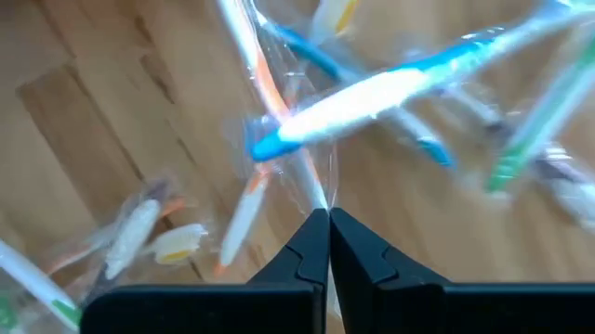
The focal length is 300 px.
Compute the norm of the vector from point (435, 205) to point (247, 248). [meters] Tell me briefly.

roughly 0.119 meters

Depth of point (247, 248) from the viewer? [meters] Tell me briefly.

Looks like 0.188 meters.

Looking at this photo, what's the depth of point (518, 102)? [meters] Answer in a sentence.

I'd estimate 0.169 meters.

